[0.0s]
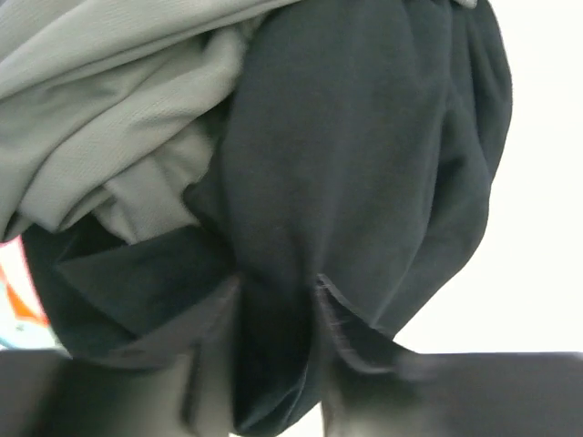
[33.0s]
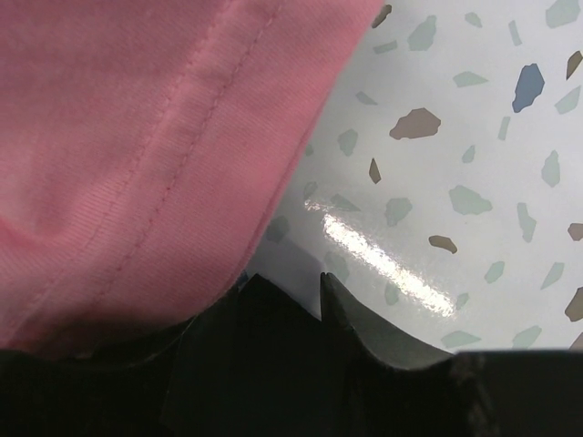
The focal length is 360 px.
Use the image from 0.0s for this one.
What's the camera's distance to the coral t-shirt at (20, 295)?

23.9 centimeters

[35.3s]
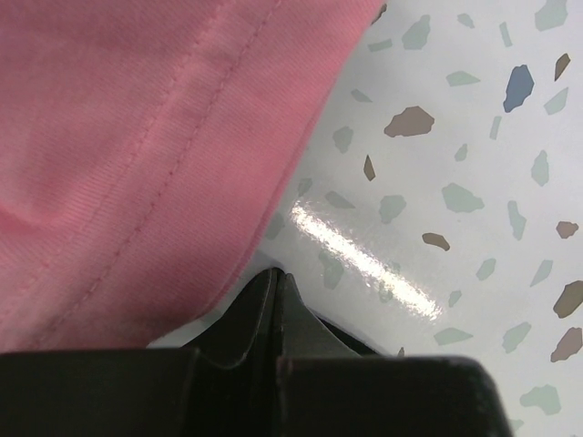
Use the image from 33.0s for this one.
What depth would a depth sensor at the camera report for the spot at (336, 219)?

15.5 centimeters

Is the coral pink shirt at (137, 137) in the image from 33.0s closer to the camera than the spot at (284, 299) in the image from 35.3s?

yep

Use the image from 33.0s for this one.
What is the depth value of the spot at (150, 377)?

5.7 centimeters

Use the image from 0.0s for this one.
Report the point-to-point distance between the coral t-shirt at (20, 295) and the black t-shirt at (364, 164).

24.7 centimeters

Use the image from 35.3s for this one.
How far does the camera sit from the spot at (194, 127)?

5.8 centimeters

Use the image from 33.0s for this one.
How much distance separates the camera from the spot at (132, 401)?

5.2 centimeters

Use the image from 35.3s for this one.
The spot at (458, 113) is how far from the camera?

15.6 centimeters

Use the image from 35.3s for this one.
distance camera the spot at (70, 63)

4.8 centimeters

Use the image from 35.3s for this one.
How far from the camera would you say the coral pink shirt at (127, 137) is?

5.4 centimeters

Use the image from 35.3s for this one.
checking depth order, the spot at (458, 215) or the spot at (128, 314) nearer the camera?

the spot at (128, 314)

